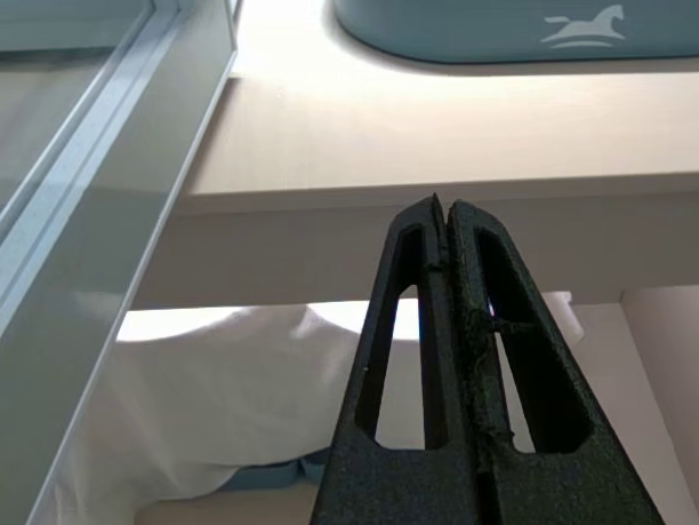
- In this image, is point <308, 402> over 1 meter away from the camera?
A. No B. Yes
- A.
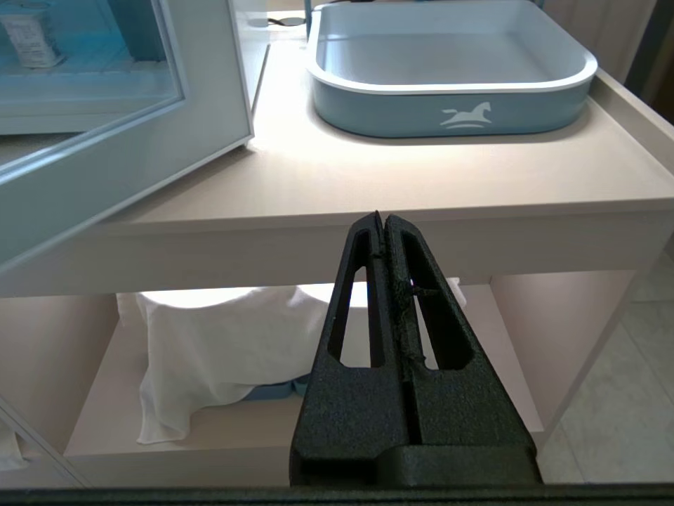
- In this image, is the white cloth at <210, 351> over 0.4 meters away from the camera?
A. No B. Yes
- B.
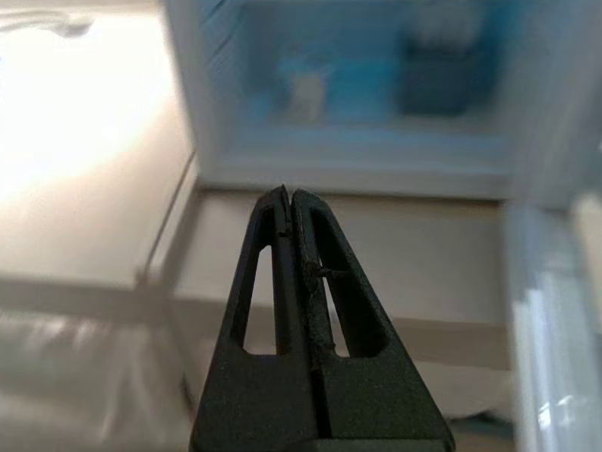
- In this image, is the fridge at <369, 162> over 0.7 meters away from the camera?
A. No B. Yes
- A.
